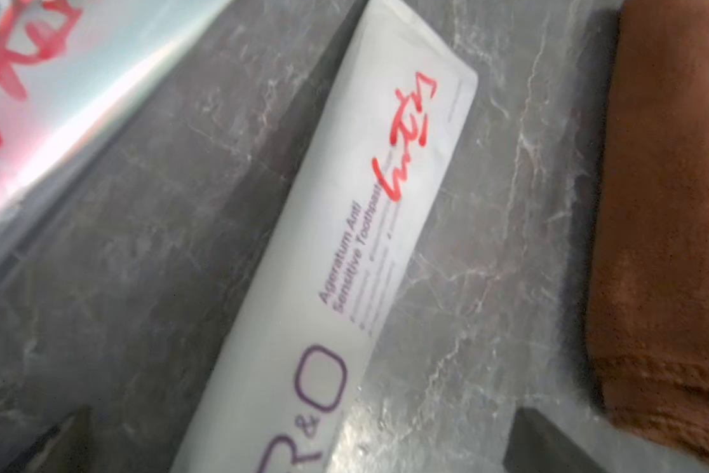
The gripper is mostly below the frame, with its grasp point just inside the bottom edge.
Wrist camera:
Measured from the fingertips, the white soft-plastic toothpaste tube at (315, 295) is 3 centimeters away.
